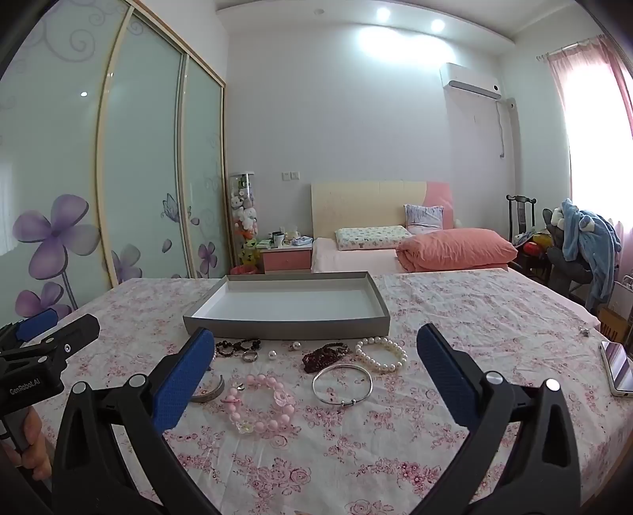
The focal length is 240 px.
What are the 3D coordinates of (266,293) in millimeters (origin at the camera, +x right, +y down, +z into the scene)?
(-106, 77, 516)

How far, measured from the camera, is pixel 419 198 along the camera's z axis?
89.99 inches

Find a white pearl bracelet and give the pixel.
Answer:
[381, 353]

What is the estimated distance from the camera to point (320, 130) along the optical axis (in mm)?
2220

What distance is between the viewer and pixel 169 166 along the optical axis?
1.387 meters

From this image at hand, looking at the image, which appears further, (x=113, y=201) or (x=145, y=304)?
(x=113, y=201)

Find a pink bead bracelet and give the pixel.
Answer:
(259, 404)

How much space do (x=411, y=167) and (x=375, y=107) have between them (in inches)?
29.08

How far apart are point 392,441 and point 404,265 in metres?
1.466

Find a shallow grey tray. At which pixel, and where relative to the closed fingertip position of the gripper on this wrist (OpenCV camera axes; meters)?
(285, 329), offset (-0.045, 0.067, 0.210)

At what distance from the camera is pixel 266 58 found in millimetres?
1993

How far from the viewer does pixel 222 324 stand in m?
0.343

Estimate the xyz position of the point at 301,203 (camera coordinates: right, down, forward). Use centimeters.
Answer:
(-14.4, -54.4, 240.6)

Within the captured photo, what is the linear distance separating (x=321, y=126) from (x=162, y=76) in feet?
5.223

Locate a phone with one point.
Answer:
(617, 369)

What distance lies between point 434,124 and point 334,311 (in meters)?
2.629

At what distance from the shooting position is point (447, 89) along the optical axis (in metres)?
2.014

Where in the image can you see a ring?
(250, 355)

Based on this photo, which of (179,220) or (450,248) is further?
(179,220)

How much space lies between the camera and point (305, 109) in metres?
2.161

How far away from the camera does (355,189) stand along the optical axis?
2.301m

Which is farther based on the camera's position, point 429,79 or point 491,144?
point 491,144

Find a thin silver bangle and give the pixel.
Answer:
(342, 383)
